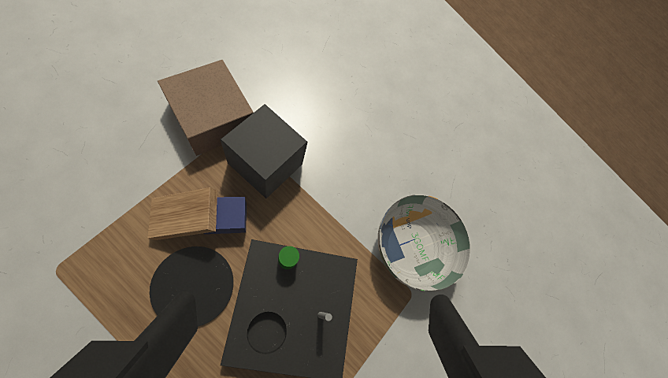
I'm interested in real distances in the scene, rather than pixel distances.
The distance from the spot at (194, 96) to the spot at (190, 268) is 23.6 cm.
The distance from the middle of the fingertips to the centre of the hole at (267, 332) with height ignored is 3.7 cm.
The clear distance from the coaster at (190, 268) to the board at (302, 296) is 0.9 cm.
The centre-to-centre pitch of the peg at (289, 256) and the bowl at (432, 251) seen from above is 18.9 cm.
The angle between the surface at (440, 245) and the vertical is 47°.
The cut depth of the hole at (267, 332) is 1.5 cm.
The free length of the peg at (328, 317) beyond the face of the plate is 6.2 cm.
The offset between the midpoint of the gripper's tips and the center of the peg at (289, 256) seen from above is 5.9 cm.
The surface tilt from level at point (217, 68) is 0°.
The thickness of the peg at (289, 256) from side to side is 2.6 cm.
